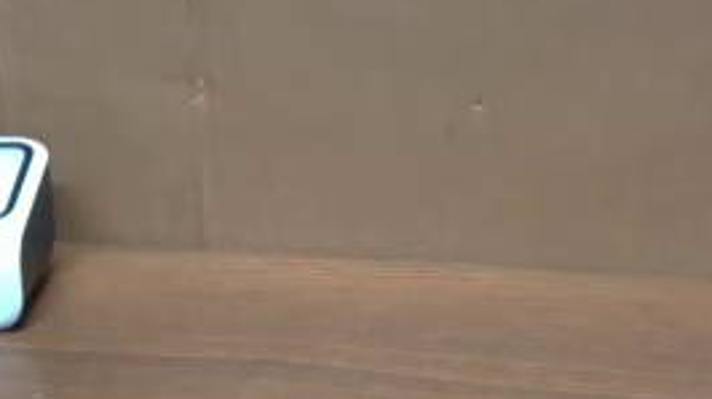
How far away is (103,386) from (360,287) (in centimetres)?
19.6

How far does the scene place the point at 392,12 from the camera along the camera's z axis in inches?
22.79

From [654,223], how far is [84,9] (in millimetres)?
417

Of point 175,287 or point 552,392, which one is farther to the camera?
point 175,287

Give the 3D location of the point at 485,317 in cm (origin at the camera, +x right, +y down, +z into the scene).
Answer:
(8.3, 7.6, 55.5)

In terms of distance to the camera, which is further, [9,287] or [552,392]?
[9,287]

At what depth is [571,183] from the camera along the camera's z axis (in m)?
0.604

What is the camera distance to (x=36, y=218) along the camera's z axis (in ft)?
1.812

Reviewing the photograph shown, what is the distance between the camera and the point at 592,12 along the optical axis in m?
0.565

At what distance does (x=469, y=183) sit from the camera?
61.1 cm

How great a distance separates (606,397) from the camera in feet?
1.538

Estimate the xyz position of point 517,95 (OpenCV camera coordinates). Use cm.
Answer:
(10.6, -6.7, 58.7)

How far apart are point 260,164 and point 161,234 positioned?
0.316 ft

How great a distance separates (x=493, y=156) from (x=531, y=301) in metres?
0.102

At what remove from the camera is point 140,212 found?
645mm

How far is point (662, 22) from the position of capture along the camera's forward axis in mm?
563

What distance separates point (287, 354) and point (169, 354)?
0.227 feet

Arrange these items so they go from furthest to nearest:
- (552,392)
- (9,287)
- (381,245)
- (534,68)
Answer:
(381,245), (534,68), (9,287), (552,392)

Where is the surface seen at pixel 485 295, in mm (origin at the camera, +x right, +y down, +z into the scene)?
(87, 66, 585)

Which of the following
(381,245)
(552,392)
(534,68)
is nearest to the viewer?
(552,392)

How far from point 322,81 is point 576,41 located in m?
0.167

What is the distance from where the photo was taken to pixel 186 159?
62.7cm
